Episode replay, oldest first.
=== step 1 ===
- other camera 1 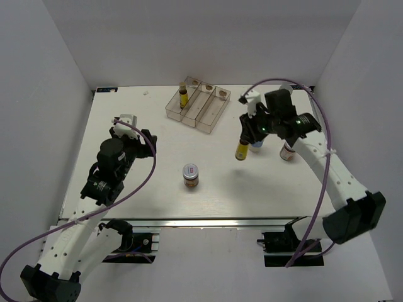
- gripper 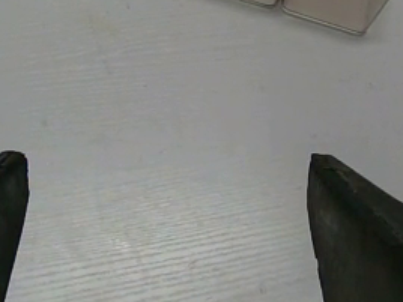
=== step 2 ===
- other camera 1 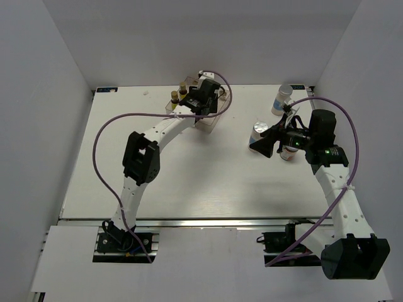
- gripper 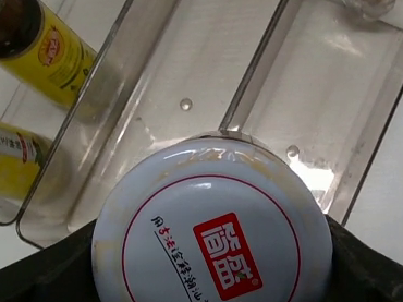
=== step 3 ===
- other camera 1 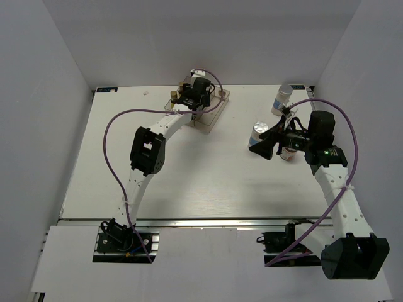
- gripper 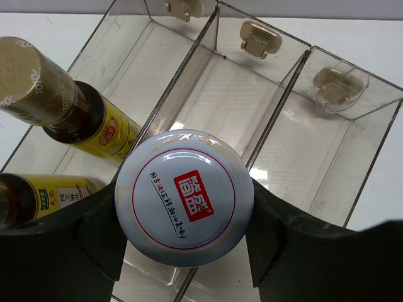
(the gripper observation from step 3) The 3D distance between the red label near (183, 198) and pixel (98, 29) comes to 6.5 inches.
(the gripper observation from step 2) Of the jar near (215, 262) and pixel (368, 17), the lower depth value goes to the jar near (215, 262).
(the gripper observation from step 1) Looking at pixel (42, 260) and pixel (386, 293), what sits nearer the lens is pixel (386, 293).
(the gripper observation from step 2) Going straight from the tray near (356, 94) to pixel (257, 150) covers 7.4 inches.
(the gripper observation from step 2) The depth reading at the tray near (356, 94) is 11.1 inches.
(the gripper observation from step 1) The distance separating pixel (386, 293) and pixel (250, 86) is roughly 14.8 inches.
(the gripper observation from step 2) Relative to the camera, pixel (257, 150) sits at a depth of 4.8 inches.
